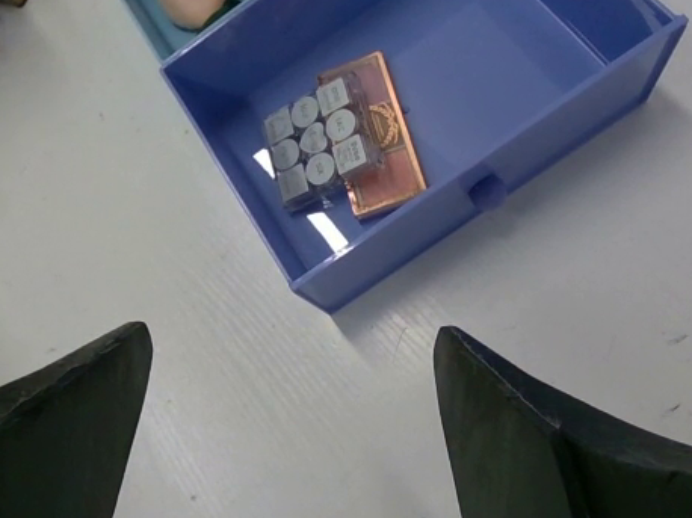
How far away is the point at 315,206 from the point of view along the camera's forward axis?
0.377 metres

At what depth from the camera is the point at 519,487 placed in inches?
3.54

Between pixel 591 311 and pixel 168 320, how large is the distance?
10.04 inches

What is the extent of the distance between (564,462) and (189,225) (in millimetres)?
353

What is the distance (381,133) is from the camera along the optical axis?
37.0 cm

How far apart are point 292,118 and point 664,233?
0.223m

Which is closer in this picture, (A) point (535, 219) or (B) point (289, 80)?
(A) point (535, 219)

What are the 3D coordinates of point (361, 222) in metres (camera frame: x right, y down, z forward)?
(0.009, -0.022, 0.367)

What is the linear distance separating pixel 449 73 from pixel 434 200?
126 millimetres

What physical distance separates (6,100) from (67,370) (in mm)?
456

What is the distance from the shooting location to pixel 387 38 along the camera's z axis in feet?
1.299

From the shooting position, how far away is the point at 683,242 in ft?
1.066

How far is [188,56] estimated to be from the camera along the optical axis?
1.151 ft

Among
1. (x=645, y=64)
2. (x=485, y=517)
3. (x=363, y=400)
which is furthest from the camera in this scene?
(x=363, y=400)

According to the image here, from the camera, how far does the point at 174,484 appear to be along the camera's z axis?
0.353 metres

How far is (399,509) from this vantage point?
1.052 ft

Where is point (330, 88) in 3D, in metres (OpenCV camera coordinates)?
(-0.010, -0.105, 0.365)

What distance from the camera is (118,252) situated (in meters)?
0.406

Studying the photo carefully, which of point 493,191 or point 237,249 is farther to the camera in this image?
point 237,249

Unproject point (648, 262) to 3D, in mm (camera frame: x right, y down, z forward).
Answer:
(162, 2, 326)

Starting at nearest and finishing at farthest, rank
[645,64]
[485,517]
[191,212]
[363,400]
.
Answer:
[485,517] → [645,64] → [363,400] → [191,212]

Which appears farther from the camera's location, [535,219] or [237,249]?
[237,249]

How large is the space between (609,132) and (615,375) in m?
0.139
